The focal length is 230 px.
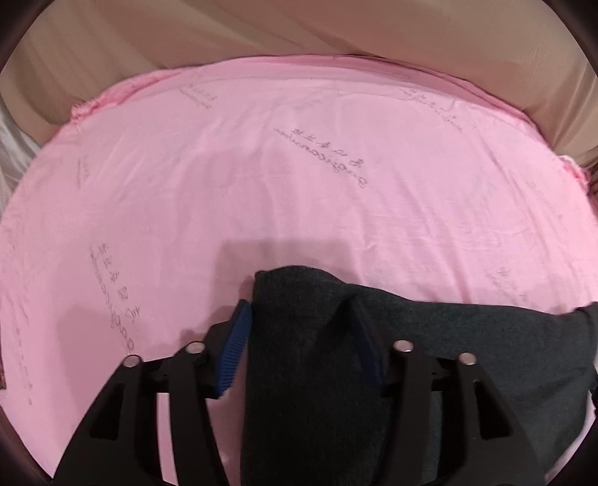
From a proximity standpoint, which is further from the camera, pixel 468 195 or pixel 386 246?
pixel 468 195

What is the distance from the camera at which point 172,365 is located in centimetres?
6.4

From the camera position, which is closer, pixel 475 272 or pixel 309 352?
pixel 309 352

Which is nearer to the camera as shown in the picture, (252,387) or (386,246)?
(252,387)

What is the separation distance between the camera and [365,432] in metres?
0.085

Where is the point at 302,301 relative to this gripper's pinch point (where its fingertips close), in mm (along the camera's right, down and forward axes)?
(2, -6, -19)

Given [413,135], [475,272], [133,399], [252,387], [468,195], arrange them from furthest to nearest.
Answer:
[413,135] → [468,195] → [475,272] → [252,387] → [133,399]

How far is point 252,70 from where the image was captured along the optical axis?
0.272 m

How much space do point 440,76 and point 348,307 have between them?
405mm

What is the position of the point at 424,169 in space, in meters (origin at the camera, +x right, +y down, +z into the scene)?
(0.117, -0.069, 0.184)

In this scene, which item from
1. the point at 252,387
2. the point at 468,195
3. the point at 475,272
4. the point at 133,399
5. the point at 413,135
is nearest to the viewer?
the point at 133,399

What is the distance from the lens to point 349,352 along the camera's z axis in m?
0.105

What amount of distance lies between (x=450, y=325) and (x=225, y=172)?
0.201 m

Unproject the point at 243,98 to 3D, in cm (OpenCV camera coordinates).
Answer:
(-6.9, -18.3, 24.3)

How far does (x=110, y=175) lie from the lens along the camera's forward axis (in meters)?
0.190

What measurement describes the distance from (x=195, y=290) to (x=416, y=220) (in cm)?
16.2

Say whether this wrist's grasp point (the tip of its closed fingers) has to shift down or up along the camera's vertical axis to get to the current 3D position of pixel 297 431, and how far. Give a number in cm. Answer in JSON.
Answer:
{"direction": "down", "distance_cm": 5.8}

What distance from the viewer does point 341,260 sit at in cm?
14.3

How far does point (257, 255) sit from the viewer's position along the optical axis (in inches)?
5.70

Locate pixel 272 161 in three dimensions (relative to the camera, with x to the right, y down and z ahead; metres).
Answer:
(-0.021, -0.070, 0.185)

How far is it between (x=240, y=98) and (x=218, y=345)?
0.278 m

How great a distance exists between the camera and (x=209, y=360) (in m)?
0.072

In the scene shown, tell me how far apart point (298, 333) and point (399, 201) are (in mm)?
124

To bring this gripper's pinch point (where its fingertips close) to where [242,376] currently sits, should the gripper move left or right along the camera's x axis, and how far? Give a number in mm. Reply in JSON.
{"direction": "left", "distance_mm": 30}

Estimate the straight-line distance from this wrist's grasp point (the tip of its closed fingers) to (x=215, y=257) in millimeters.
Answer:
61

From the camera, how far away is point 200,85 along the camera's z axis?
0.882 feet

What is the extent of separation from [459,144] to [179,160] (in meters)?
0.308
